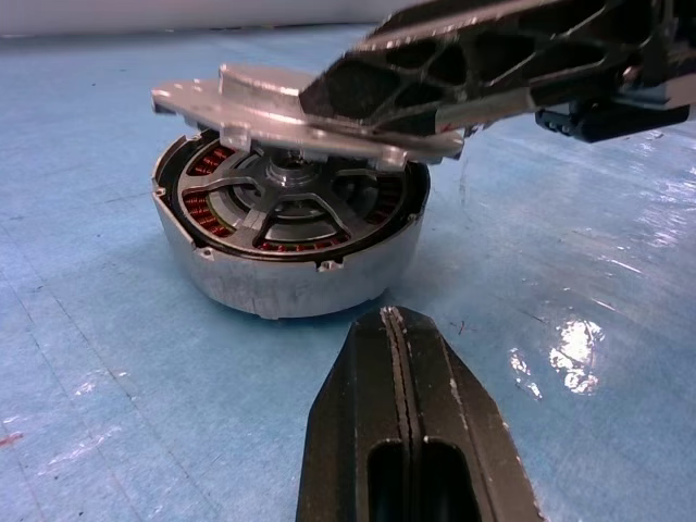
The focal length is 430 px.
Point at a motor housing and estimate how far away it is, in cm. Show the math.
Position in the image: (285, 261)
Endpoints: (156, 210), (413, 252)
Size in pixels = √((413 − 156)² + (252 − 210)²) = 260 px
Real size ≈ 7.8 cm
Depth = focal length × real size / size in pixels = 430 × 7.8 / 260 = 12.9 cm
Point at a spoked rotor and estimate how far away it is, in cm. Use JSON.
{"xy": [291, 207], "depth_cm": 13.1}
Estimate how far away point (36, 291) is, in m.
0.140
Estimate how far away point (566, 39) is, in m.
0.085
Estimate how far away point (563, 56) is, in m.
0.086
